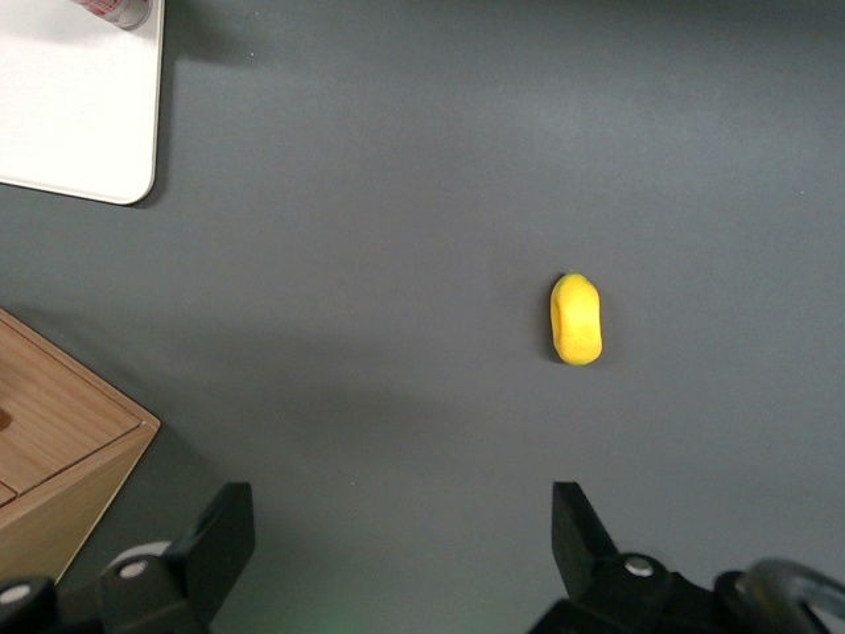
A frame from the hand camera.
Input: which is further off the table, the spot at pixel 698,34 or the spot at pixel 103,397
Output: The spot at pixel 103,397
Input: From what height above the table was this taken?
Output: 50.5 centimeters
